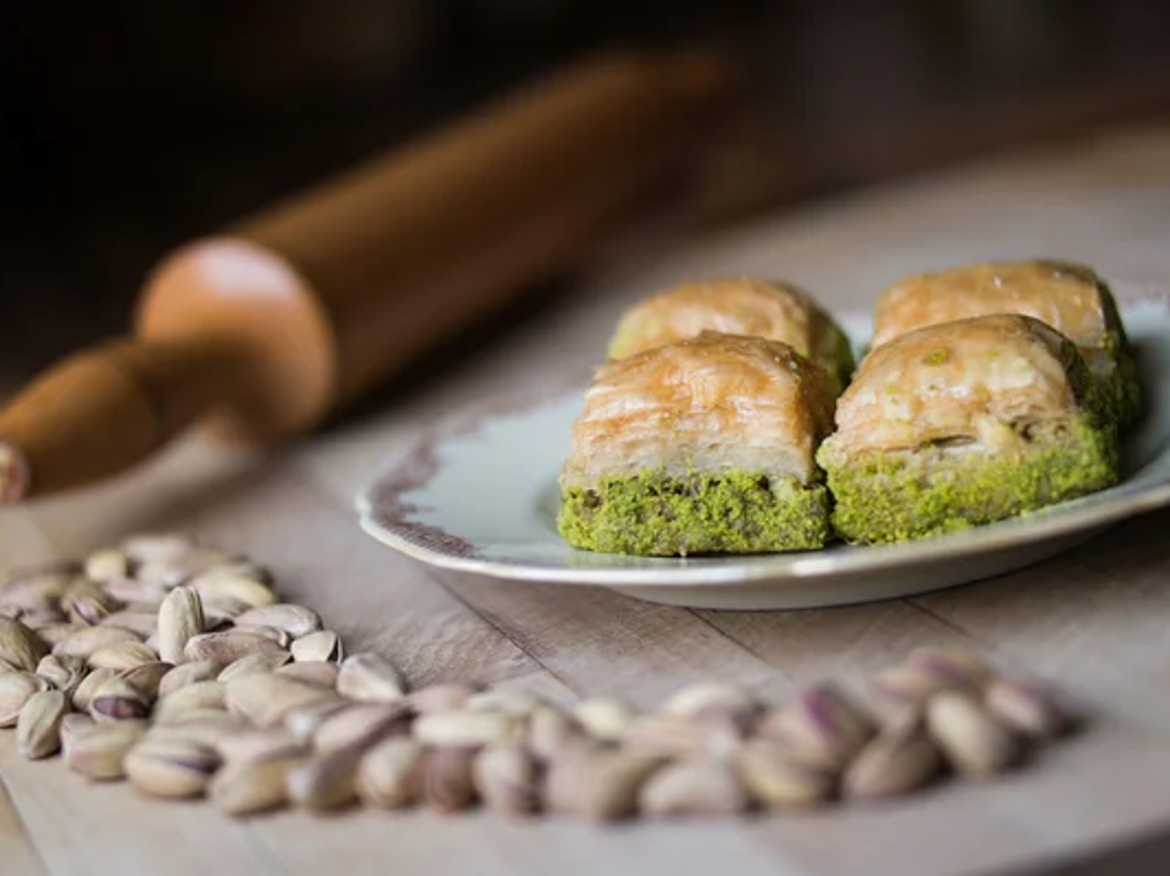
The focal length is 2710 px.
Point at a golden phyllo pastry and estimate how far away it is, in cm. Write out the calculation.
Position in the image: (964, 431)
Endpoints: (826, 470), (1089, 394)
Apparent size = sqrt((1089 - 826)**2 + (470 - 394)**2) = 274 px
True size ~ 5.0 cm
Depth = focal length * true size / apparent size = 2710 * 5.0 / 274 = 49.5 cm
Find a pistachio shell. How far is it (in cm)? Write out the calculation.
Position in the image: (271, 697)
Endpoints: (225, 701), (336, 697)
Apparent size = sqrt((336 - 225)**2 + (701 - 697)**2) = 111 px
True size ~ 2.0 cm
Depth = focal length * true size / apparent size = 2710 * 2.0 / 111 = 48.8 cm
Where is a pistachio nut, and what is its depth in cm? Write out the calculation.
Position in the image: (694, 791)
Endpoints: (639, 793), (743, 787)
Apparent size = sqrt((743 - 639)**2 + (793 - 787)**2) = 104 px
True size ~ 1.7 cm
Depth = focal length * true size / apparent size = 2710 * 1.7 / 104 = 44.3 cm
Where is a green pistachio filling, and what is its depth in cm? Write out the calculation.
Position in the image: (969, 484)
Endpoints: (835, 510), (1118, 455)
Apparent size = sqrt((1118 - 835)**2 + (510 - 455)**2) = 288 px
True size ~ 5.2 cm
Depth = focal length * true size / apparent size = 2710 * 5.2 / 288 = 48.9 cm
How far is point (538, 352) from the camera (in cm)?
77.1
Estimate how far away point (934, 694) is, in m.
0.45
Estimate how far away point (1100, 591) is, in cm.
49.8
